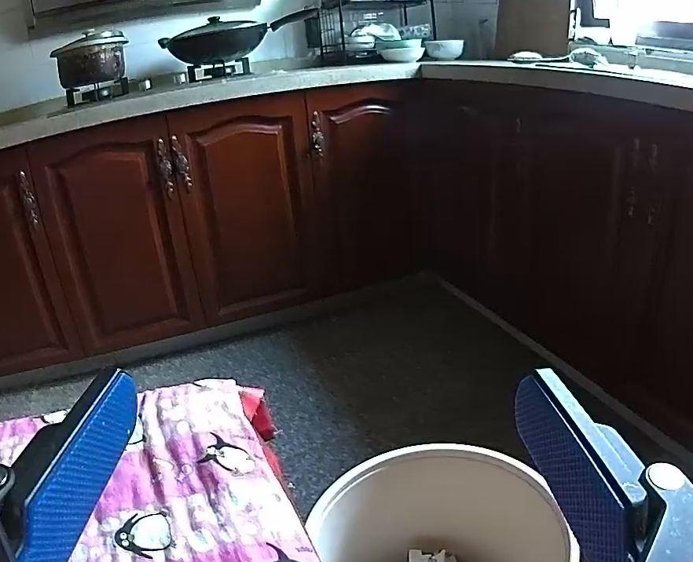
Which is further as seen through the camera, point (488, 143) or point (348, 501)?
point (488, 143)

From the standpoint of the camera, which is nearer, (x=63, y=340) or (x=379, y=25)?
(x=63, y=340)

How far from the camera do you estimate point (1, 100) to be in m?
1.34

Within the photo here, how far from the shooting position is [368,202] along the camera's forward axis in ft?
5.07

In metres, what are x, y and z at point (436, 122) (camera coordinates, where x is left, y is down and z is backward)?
(-0.287, -0.493, -1.455)

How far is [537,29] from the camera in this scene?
4.993ft

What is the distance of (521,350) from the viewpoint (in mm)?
1379

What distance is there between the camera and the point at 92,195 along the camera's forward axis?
46.07 inches

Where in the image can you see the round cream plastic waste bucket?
[544, 509]

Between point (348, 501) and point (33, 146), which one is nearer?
point (348, 501)

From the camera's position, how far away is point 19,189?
3.510ft

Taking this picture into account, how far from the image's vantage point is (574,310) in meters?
1.14

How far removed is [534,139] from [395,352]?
726mm

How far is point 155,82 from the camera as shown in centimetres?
145.7

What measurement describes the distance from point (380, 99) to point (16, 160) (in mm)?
1083

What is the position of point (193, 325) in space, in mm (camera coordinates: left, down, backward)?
(472, 143, -1457)

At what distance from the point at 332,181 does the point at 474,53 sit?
37.52 inches

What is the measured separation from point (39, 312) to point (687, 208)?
1.64 metres
